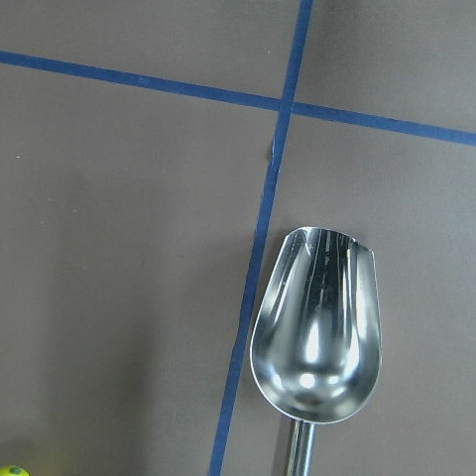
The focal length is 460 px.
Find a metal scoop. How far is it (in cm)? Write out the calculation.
Pixel: (314, 351)
Opposite edges: (250, 351), (380, 351)
Size in the image = 380 - 250 = 130 px
Actual size: about 10.1 cm
Depth = focal length * actual size / size in the image = 460 * 10.1 / 130 = 35.7 cm
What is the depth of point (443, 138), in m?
0.38
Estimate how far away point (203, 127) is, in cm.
38.4
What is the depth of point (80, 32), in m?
0.39
